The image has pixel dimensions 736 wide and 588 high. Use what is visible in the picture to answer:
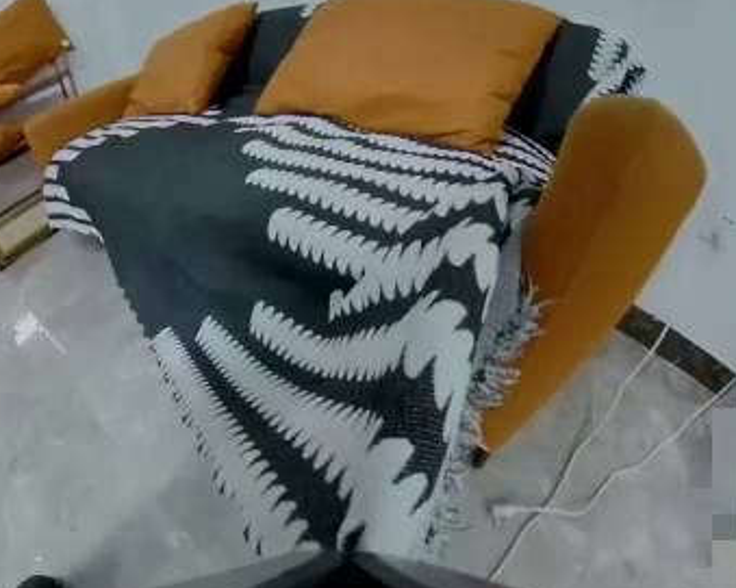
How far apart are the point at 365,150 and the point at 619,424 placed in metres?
0.774

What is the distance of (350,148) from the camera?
0.499m

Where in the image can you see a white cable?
(617, 474)

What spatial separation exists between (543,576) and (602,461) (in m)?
0.295

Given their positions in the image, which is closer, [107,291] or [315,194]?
[315,194]

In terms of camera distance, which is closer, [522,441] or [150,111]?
[522,441]

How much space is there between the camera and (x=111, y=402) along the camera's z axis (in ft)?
1.722

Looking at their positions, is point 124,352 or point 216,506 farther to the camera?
point 124,352

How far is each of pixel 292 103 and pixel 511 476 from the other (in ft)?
2.591

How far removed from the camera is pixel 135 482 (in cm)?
40.1

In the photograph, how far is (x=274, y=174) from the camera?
1.476 feet

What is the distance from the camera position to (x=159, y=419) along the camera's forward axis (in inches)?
19.84

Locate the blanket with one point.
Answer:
[302,294]

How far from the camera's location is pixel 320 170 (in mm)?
450

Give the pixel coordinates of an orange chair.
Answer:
[3,57]

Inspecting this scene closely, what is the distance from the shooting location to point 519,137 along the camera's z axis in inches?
23.85

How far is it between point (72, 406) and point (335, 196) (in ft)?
2.188

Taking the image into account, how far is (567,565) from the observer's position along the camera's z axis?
1.231ft

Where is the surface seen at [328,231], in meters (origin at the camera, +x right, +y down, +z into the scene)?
(-0.044, -0.073, 0.384)

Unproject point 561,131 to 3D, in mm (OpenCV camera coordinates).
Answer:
(374, -339, 609)
